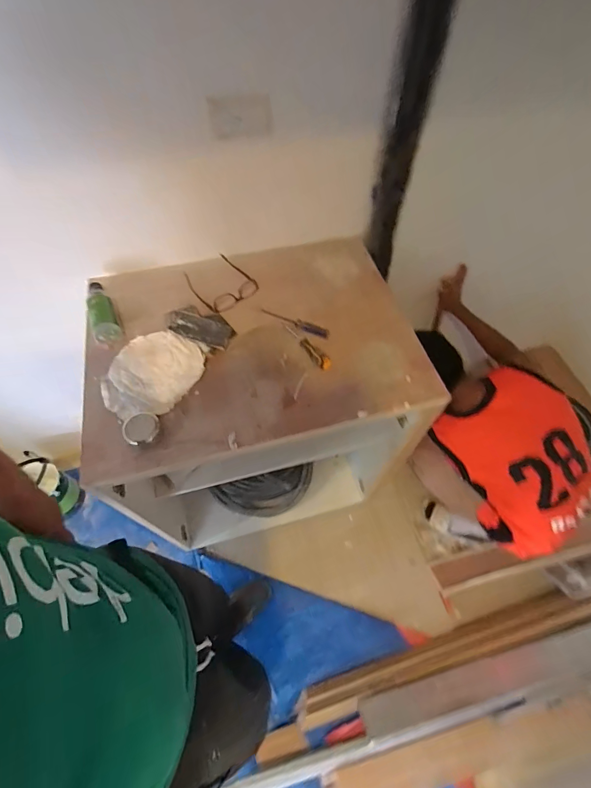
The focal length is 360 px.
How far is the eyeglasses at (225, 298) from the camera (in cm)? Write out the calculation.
Edges: (198, 300), (245, 271)
Actual span ≈ 14.1 cm
Span in the image = √((245 − 198)² + (300 − 271)²) = 55 px
Distance from the camera = focal length × actual span ÷ span in the image = 360 × 14.1 ÷ 55 = 92.3 cm
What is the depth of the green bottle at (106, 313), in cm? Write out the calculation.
Edges: (90, 283), (111, 343)
Actual span ≈ 14.5 cm
Span in the image = √((111 − 90)² + (343 − 283)²) = 64 px
Distance from the camera = focal length × actual span ÷ span in the image = 360 × 14.5 ÷ 64 = 81.6 cm
